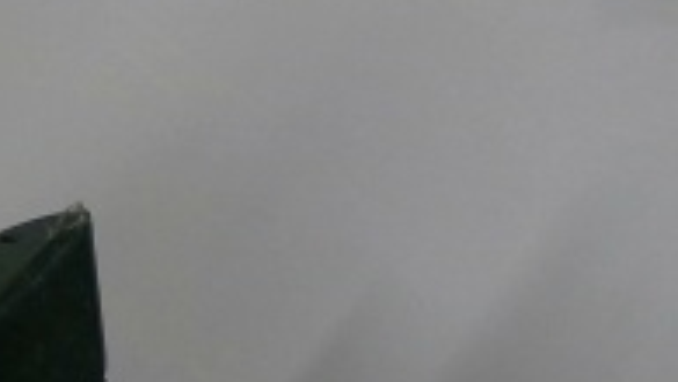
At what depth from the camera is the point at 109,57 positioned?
19.1 cm

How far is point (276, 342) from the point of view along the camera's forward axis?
0.14m

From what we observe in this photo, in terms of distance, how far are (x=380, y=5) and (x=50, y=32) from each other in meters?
0.09

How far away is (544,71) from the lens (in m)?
0.17

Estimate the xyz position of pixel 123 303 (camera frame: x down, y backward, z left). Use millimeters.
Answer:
(23, -155, 44)

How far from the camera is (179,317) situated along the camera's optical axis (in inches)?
5.96

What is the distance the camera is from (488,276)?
144 millimetres

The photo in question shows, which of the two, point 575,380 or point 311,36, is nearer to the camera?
point 575,380

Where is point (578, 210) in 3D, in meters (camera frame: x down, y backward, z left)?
(0.004, -0.148, -0.047)

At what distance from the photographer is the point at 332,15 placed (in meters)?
0.18

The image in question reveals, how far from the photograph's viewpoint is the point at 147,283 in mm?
157

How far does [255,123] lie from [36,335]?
0.10m

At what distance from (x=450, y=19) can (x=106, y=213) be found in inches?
3.56

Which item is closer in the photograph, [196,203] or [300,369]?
[300,369]

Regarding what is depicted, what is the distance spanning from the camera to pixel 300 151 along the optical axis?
0.17m

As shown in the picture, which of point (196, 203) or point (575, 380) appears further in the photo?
point (196, 203)

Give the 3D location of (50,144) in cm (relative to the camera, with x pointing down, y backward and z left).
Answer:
(-1.1, -18.0, 6.9)

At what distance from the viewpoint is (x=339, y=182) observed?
6.32 inches

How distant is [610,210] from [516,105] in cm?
3.1

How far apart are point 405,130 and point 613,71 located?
0.05m

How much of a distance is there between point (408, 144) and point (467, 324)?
0.04 meters
